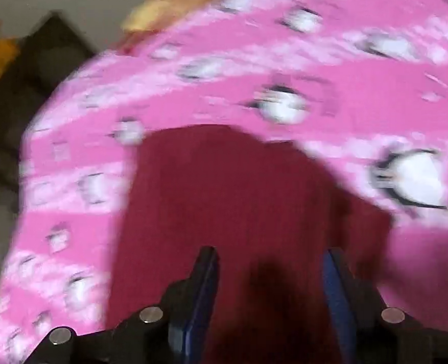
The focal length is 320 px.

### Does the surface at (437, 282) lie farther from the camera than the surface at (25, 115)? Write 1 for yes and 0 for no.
0

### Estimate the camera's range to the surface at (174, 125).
29.8 centimetres

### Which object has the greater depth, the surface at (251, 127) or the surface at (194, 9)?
the surface at (194, 9)

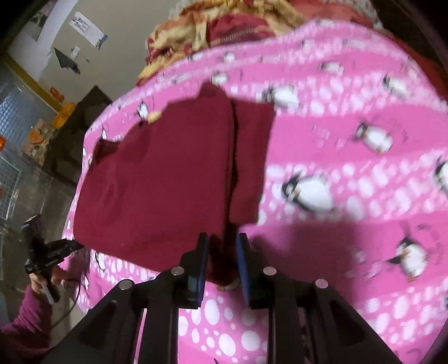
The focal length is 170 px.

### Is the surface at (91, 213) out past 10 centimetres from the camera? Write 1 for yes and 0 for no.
1

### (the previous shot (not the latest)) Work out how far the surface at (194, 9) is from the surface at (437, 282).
46.5 centimetres

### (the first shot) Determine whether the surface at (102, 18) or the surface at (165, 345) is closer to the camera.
the surface at (165, 345)

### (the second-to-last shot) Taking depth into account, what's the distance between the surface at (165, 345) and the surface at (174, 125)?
24.4 centimetres

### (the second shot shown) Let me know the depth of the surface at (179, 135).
20.8 centimetres

